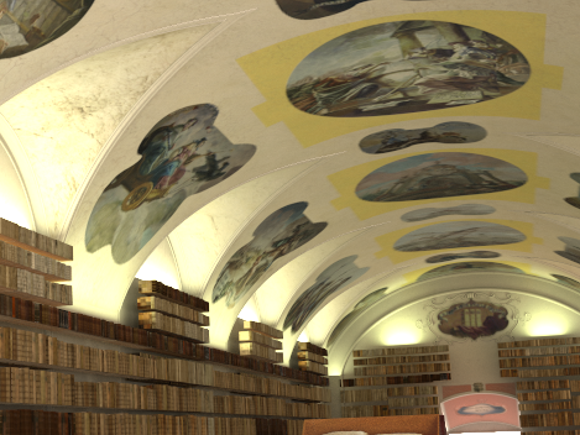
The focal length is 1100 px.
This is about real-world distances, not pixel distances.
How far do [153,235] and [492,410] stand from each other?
24.5 m

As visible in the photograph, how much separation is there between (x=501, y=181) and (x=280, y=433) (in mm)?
9409

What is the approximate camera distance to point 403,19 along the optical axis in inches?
618

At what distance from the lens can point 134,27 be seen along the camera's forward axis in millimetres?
13668

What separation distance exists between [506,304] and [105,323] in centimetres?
2518

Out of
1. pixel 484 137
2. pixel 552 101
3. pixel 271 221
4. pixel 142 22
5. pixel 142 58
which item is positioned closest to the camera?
pixel 142 22

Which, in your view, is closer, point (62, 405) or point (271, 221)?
point (62, 405)

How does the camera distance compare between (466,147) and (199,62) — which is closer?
(199,62)

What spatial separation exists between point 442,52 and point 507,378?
24.8m

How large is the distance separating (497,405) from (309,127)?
23690mm

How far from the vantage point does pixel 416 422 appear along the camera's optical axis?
1016 cm

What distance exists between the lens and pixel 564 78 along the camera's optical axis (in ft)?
57.7

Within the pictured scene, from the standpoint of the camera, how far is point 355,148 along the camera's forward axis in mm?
22063

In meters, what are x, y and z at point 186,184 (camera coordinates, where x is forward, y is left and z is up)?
(19.44, 1.84, 0.58)

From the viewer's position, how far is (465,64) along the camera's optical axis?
57.9 feet

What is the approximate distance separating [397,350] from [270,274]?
13.1m

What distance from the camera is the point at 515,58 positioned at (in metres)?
17.1

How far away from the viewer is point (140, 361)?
62.7 feet

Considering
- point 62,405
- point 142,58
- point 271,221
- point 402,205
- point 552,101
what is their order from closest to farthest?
1. point 142,58
2. point 62,405
3. point 552,101
4. point 271,221
5. point 402,205

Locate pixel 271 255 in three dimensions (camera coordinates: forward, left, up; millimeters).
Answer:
(26871, 463, -923)

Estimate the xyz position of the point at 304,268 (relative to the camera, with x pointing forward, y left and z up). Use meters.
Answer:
(31.07, -0.40, -1.45)

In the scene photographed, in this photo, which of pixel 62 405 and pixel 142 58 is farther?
pixel 62 405

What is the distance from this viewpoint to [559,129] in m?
20.5
